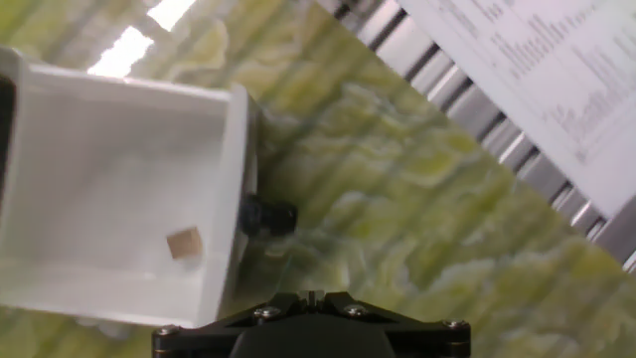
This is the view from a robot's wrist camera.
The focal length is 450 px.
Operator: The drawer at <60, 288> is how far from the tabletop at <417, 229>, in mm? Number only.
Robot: 277
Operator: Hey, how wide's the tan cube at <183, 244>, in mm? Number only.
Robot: 26
